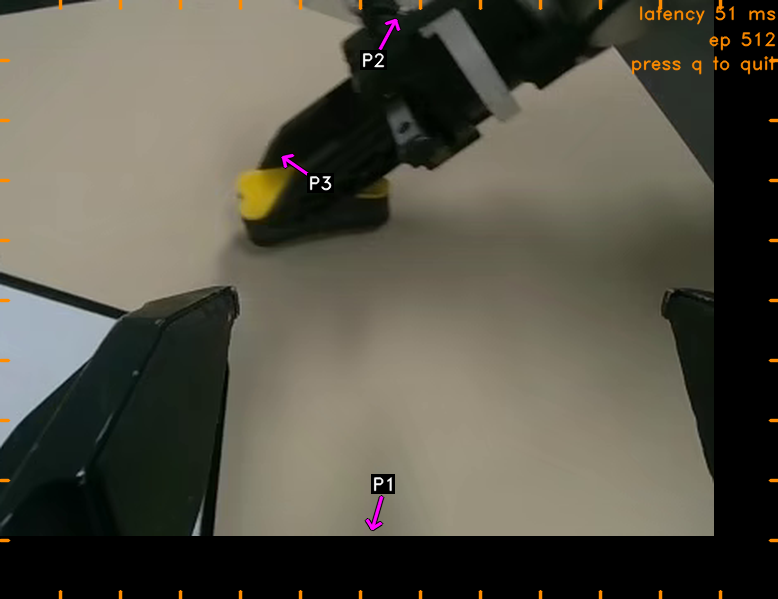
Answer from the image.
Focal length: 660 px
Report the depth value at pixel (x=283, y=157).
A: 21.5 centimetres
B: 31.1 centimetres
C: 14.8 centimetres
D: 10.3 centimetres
B
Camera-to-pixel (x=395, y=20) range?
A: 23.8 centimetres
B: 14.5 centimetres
A
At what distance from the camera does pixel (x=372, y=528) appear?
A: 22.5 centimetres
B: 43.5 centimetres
A
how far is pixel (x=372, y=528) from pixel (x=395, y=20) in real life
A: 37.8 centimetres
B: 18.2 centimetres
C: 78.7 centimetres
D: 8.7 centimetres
B
